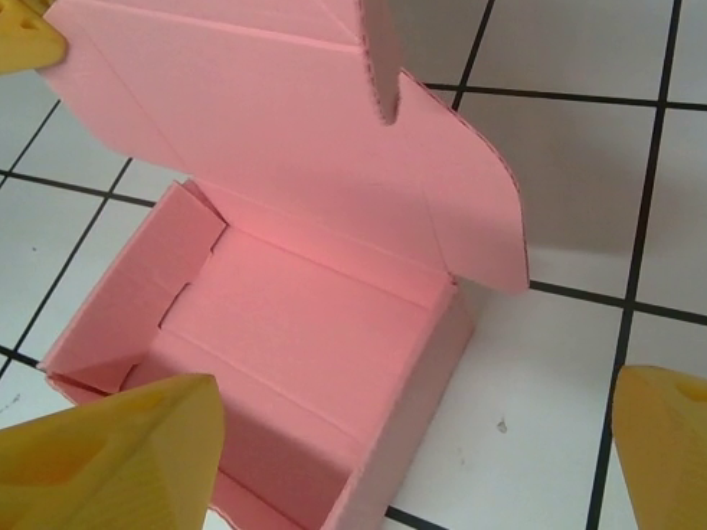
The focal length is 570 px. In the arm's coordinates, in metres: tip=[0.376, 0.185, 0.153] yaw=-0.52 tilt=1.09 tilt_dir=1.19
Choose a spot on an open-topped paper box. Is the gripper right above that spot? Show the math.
Open-topped paper box: at (222, 15)
Where the gripper would land: (522, 495)
Error right in the picture ≈ -0.047 m
Error up in the picture ≈ 0.100 m
Picture right, in the arm's axes = (cos(yaw), sin(yaw)) = (cos(-0.52), sin(-0.52)) = (0.868, -0.497)
Picture up, in the arm's axes = (-sin(yaw), cos(yaw)) = (0.497, 0.868)
Move = error right * picture right + error up * picture up = -0.047 * (0.868, -0.497) + 0.100 * (0.497, 0.868) = (0.009, 0.110) m
Target = tip + move = (0.376, 0.185) + (0.009, 0.110) = (0.385, 0.295) m
Distance to move = sqrt(0.009^2 + 0.110^2) = 0.110 m
Lined up (within 0.02 m)? 0.110 >= 0.02, so no
